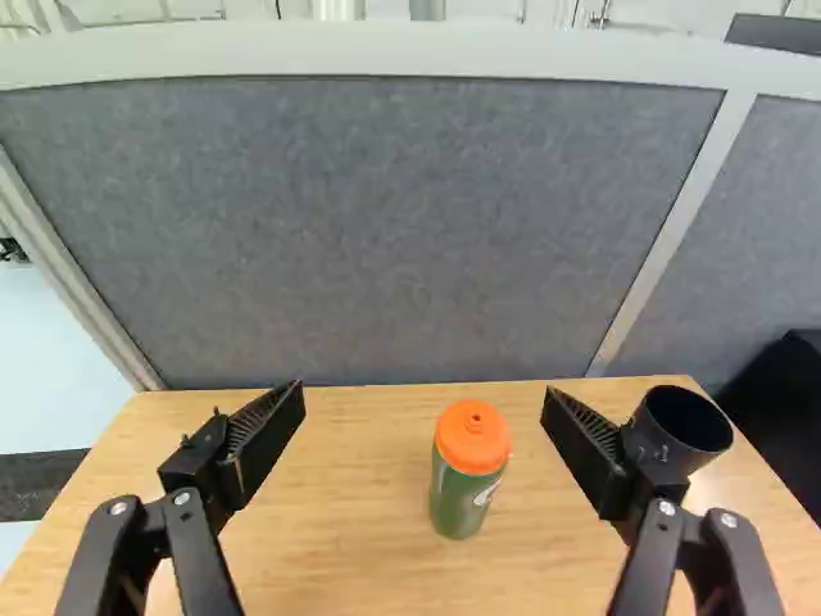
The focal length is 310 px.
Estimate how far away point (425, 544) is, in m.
0.389
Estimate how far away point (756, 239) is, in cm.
46.3
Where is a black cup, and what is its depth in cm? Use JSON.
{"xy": [674, 413], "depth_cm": 39.2}
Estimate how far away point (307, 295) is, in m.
0.480
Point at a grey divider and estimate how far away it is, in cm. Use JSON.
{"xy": [317, 230], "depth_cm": 41.5}
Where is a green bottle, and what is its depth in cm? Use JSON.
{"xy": [471, 443], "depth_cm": 27.5}
